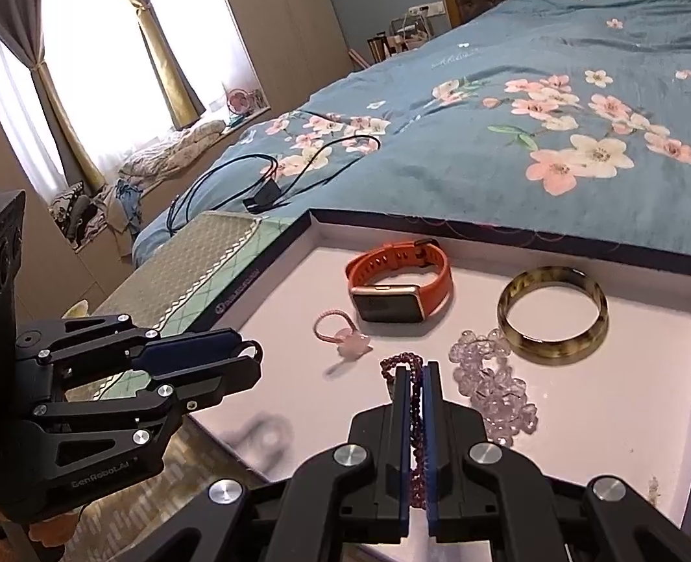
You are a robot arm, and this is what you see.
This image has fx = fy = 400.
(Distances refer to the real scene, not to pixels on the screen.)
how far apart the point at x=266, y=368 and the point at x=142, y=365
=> about 0.092 meters
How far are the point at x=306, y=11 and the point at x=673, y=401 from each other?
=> about 2.927 meters
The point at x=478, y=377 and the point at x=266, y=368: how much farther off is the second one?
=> about 0.065 meters
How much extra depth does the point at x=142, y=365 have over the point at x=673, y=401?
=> about 0.049 meters
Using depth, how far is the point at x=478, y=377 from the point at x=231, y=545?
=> about 0.159 meters
